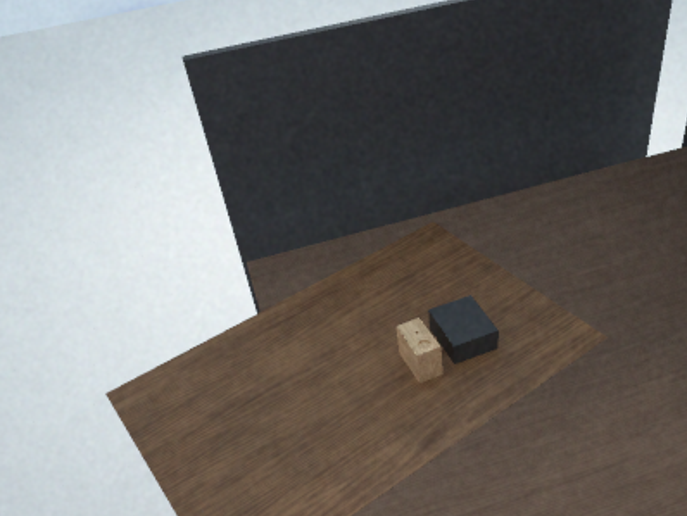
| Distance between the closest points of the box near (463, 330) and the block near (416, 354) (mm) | 23 |
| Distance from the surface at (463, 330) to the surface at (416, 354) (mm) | 95 |
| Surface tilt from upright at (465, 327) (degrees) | 90 |
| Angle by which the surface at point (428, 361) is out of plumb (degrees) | 1 |
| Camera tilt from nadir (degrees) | 53 |
